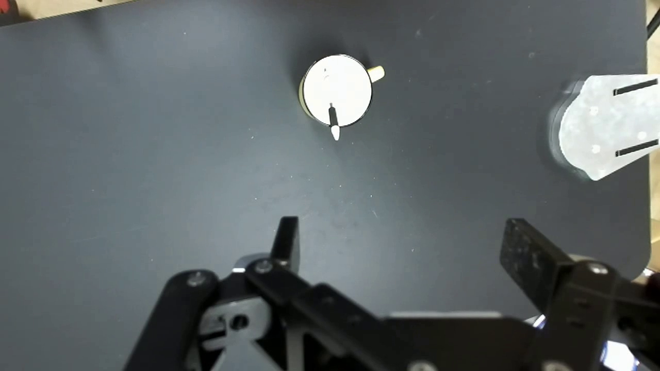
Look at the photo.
In three-dimensional space, how far apart are the pen @ column 333, row 118 and the cup @ column 347, row 85 in millimeters?
48mm
Range to the cup in millimeters?
503mm
Determine the physical width of the cup. (in millimeters)
94mm
Report the depth value at the pen. (in millimeters)
500mm
